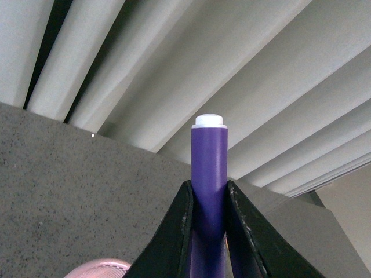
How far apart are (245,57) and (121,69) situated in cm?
16.7

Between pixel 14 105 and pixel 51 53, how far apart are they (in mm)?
107

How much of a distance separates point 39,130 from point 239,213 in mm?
343

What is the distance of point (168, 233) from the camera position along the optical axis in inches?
2.64

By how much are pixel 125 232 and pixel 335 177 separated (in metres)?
0.634

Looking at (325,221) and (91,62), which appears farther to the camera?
(325,221)

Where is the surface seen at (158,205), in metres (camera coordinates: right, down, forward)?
(-0.045, 0.108, 0.391)

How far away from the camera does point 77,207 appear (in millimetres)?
298

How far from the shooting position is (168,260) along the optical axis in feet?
0.191

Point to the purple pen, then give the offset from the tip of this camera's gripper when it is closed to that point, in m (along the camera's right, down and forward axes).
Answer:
[208,174], offset (0.000, -0.009, -0.013)

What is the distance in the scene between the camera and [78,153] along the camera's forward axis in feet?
1.150

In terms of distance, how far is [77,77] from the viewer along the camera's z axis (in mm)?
309

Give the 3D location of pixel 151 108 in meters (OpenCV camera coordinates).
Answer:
(-0.060, -0.060, 0.415)

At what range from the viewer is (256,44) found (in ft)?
0.997

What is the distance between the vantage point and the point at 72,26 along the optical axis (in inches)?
10.09

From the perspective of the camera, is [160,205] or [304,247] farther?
[304,247]

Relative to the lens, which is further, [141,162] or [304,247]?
[304,247]

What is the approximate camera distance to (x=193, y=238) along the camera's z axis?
89 mm
